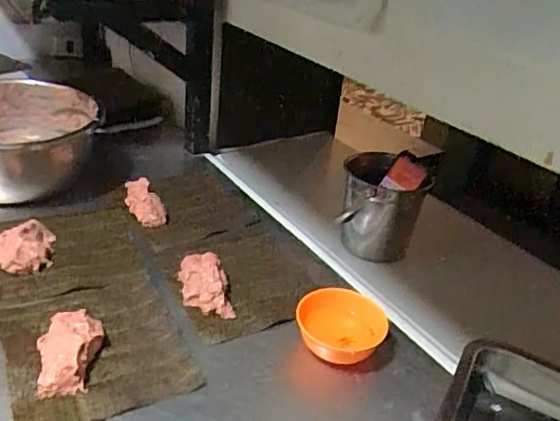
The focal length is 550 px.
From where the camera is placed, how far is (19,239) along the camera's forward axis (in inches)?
29.64

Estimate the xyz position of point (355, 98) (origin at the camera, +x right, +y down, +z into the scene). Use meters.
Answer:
(0.154, -0.229, 1.118)

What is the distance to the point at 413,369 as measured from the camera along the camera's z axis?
651mm

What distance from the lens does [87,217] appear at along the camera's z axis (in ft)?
2.886

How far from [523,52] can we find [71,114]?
2.564 feet

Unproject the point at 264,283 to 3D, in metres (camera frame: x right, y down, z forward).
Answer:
(-0.022, 0.103, 0.775)

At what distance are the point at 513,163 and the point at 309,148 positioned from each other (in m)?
0.516

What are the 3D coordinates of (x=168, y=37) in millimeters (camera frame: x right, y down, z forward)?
(-206, -318, 1004)

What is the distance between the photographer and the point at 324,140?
3.926ft

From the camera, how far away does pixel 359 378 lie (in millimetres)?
634

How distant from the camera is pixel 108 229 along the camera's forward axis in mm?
856

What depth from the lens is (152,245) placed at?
2.700 ft

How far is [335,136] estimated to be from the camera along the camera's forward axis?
1.218m

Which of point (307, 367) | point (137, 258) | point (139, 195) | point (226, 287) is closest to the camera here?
point (307, 367)

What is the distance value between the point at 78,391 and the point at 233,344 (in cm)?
18.2

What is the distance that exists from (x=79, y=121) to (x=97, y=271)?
1.260 feet

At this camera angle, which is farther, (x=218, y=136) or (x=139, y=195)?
(x=218, y=136)

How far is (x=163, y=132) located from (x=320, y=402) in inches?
30.58

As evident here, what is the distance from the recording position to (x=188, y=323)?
686 millimetres

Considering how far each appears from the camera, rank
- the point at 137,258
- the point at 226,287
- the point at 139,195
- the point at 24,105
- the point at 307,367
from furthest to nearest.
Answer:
the point at 24,105 → the point at 139,195 → the point at 137,258 → the point at 226,287 → the point at 307,367

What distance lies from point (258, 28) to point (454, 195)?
488 millimetres

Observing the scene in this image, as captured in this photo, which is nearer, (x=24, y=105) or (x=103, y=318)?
(x=103, y=318)
